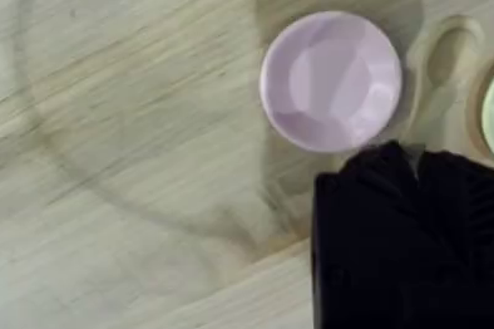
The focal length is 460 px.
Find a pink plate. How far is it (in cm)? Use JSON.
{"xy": [331, 80], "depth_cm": 25.9}
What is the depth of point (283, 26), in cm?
25.2
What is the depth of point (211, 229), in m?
0.283
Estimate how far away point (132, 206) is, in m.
0.274
